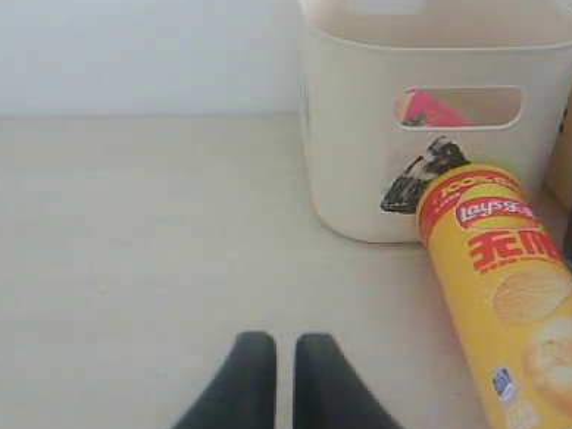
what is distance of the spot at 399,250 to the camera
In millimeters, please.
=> 491
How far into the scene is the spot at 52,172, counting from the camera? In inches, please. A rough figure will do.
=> 23
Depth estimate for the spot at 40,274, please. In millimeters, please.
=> 470
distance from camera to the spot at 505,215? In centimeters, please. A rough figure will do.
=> 41
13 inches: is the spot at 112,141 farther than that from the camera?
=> yes
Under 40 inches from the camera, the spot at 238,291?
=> yes
